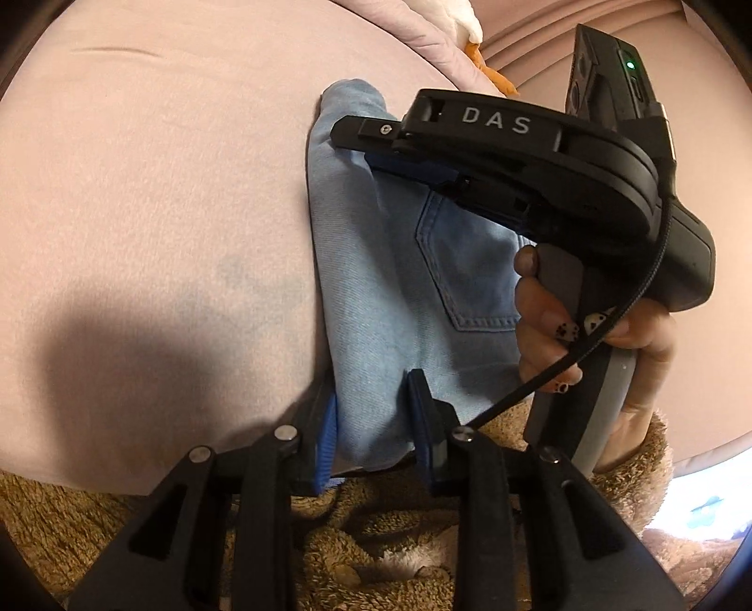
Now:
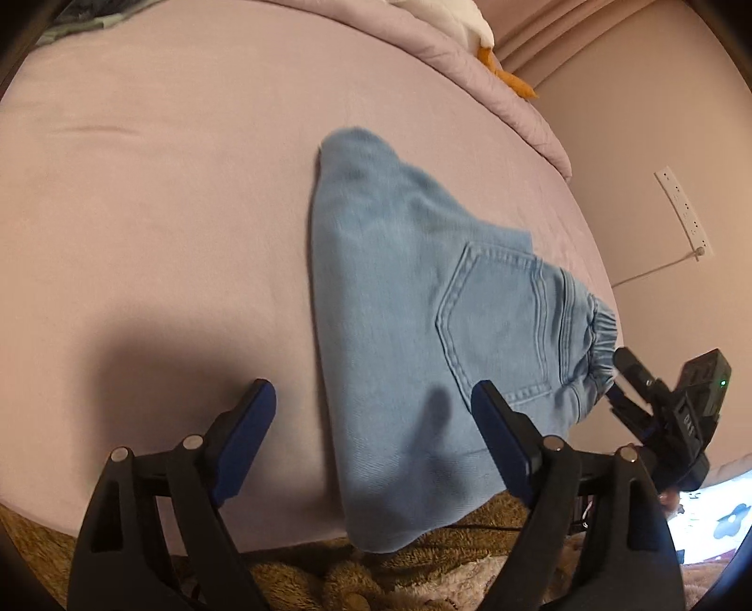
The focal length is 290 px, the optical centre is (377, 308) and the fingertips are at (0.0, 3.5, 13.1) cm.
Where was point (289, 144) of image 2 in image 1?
[298, 83]
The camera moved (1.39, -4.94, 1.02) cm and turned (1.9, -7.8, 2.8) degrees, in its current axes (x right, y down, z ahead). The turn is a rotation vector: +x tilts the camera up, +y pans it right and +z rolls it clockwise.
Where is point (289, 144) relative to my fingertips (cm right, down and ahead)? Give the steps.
In image 1: (298, 83)
Lens distortion: too large to triangulate
Depth ≈ 16.3 cm
Right of the camera ≈ -5.8 cm
Down from the camera ≈ -10.9 cm
Offset = (right, down, depth) - fingertips = (-5.8, -10.9, 16.3) - (0.0, 3.5, 13.1) = (-5.8, -14.4, 3.2) cm
Between the fingers? no
